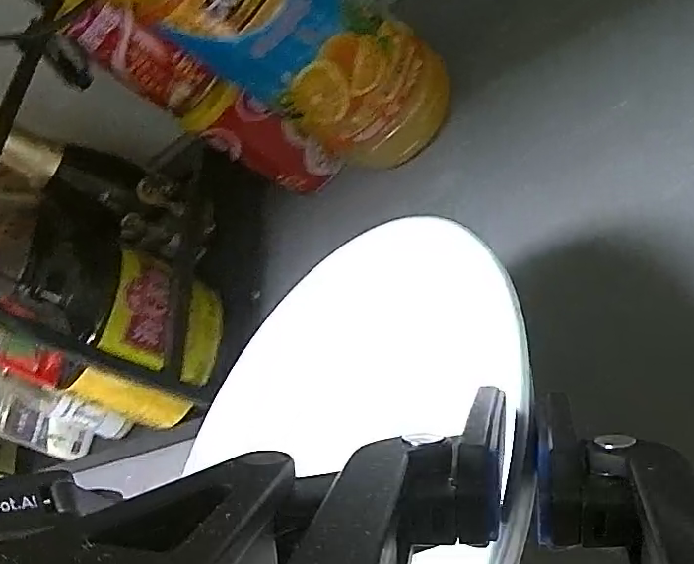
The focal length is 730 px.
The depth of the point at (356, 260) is two hundred nineteen millimetres.
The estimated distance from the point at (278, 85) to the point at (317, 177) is one hundred seven millimetres.
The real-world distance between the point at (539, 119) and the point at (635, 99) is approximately fifty-three millimetres.
